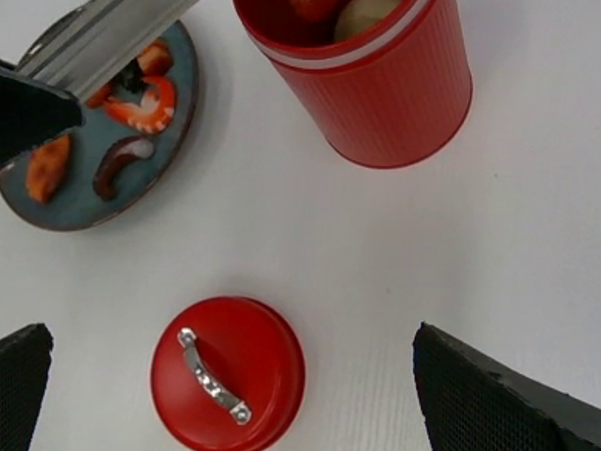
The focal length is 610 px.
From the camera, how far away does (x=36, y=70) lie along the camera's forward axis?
22.0 centimetres

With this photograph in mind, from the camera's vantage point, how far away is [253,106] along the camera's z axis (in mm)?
468

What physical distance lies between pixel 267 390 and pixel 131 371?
4.76 inches

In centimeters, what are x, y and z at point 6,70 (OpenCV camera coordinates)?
(-10.6, -5.6, 21.0)

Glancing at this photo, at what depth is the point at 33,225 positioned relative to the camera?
0.510 metres

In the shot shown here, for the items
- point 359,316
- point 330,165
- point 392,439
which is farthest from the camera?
point 330,165

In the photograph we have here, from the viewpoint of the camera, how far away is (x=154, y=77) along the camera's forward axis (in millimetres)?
479

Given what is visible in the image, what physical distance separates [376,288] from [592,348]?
0.126 m

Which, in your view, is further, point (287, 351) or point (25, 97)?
point (287, 351)

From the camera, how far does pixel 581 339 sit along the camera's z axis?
0.351m

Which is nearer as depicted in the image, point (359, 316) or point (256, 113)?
point (359, 316)

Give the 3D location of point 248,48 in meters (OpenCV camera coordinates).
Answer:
(-0.042, -0.141, 0.485)

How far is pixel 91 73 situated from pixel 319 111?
0.159 meters

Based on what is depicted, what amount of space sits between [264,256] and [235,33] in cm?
19.1

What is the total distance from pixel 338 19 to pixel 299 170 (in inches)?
4.17

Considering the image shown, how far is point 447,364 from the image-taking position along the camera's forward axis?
5.05 inches

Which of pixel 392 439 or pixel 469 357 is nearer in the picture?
pixel 469 357

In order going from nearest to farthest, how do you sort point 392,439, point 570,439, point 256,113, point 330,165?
point 570,439 < point 392,439 < point 330,165 < point 256,113

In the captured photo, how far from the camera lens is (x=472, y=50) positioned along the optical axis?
421 mm

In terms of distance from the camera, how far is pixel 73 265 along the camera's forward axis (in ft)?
1.585

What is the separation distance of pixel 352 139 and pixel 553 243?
0.134 meters

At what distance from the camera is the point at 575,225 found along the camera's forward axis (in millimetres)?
369

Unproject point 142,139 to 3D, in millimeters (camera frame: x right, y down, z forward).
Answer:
(-123, -67, 462)
